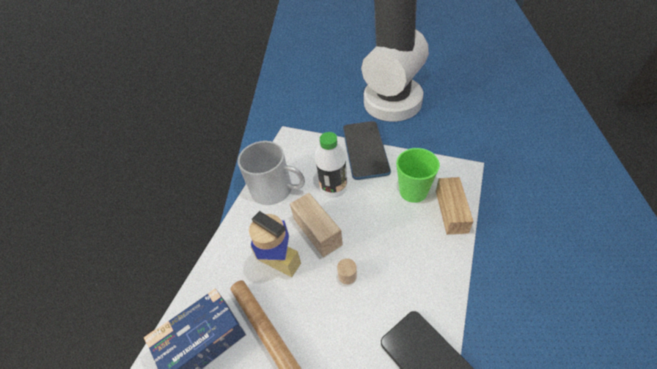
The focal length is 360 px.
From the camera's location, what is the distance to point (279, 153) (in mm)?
674

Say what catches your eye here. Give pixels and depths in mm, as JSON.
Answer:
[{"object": "box", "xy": [195, 334], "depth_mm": 492}, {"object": "cup", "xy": [416, 168], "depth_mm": 665}, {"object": "bottle", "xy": [331, 166], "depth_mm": 616}, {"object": "block", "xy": [268, 224], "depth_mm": 514}]

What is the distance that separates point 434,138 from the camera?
762 millimetres

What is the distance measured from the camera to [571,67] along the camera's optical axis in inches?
84.33

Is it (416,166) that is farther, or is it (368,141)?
(368,141)

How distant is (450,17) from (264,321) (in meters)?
0.994

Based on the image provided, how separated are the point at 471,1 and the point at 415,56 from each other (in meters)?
0.583

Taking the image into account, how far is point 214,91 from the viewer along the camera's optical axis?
2.288 metres

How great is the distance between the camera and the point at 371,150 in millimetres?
742

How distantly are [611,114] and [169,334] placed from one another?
223.3cm

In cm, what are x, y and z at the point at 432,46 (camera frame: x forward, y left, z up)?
(98.5, -28.3, 37.5)

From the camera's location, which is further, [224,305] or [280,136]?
[280,136]

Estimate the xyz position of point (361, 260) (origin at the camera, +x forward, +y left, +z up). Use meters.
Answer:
(0.595, -0.055, -0.124)

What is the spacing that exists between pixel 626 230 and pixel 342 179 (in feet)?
1.546

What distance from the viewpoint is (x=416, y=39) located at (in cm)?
73.2

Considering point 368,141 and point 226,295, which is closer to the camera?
point 226,295

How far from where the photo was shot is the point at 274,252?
0.545 m

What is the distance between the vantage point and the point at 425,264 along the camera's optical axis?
0.581 meters
